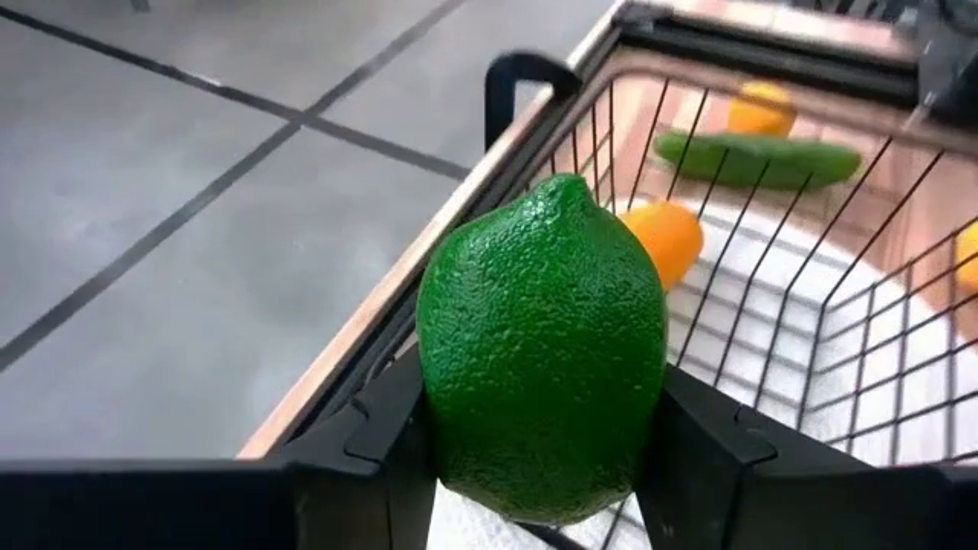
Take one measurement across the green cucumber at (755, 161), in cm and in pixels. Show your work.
Actual size ≈ 16.1 cm
Opposite edges: (661, 156), (858, 167)
Size in the image = √((858 − 661)² + (167 − 156)²) = 197 px
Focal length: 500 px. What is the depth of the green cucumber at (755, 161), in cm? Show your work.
Distance = focal length × actual size ÷ size in the image = 500 × 16.1 ÷ 197 = 40.9 cm
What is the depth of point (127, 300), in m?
1.41
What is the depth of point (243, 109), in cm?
198.2
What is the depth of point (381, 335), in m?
0.34
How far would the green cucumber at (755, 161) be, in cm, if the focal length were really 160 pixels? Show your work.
Distance = focal length × actual size ÷ size in the image = 160 × 16.1 ÷ 197 = 13.1 cm
